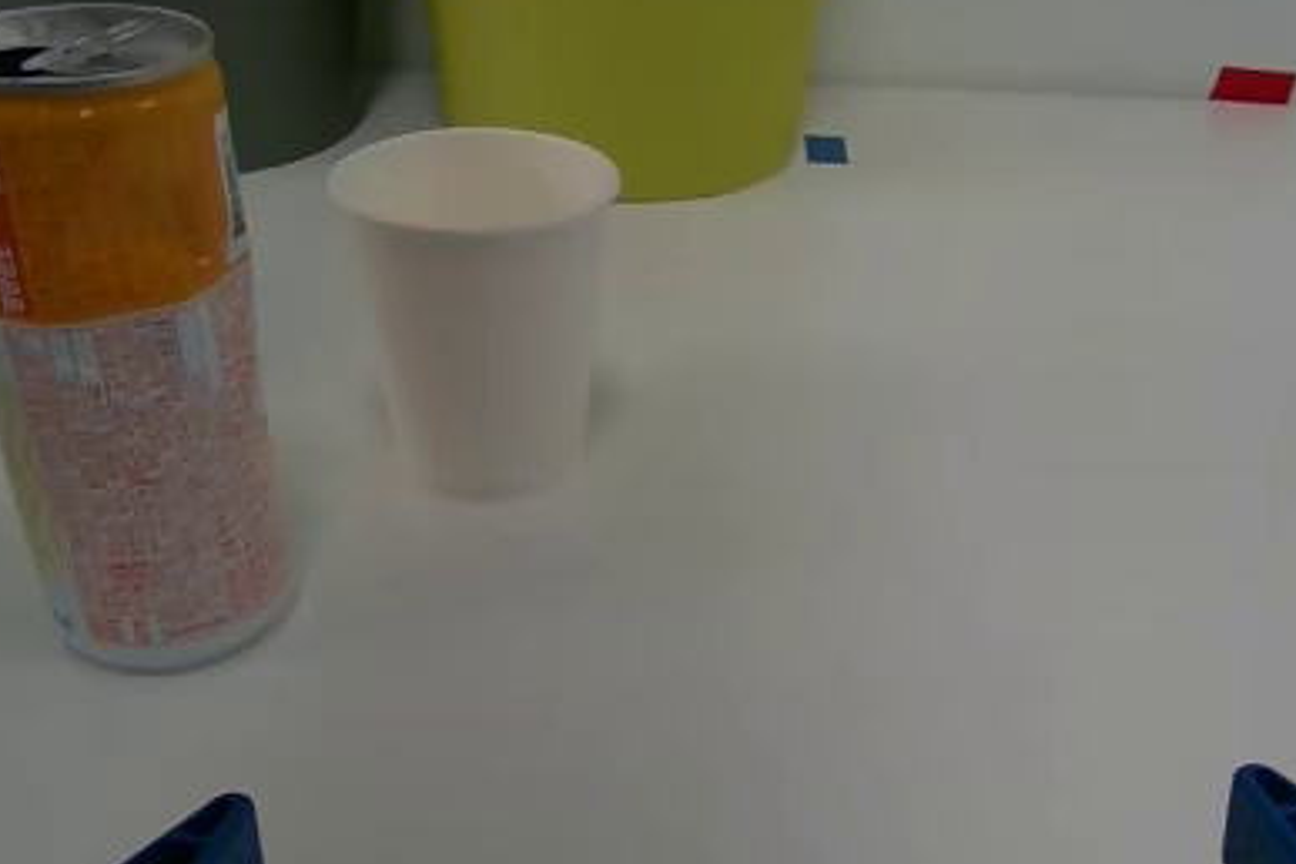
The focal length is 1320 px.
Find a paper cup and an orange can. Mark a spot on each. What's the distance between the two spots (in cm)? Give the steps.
Paper cup: pixel (480, 282), depth ≈ 30.8 cm
Orange can: pixel (95, 202), depth ≈ 23.2 cm
Difference across the image ≈ 5.4 cm
Depth difference = 30.8 − 23.2 = 7.6 cm
Straight-line distance = √(difference across the image² + depth difference²) = √(5.4² + 7.6²) = 9.3 cm
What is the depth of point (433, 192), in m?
0.358
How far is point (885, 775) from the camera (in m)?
0.278
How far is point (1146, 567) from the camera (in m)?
0.347
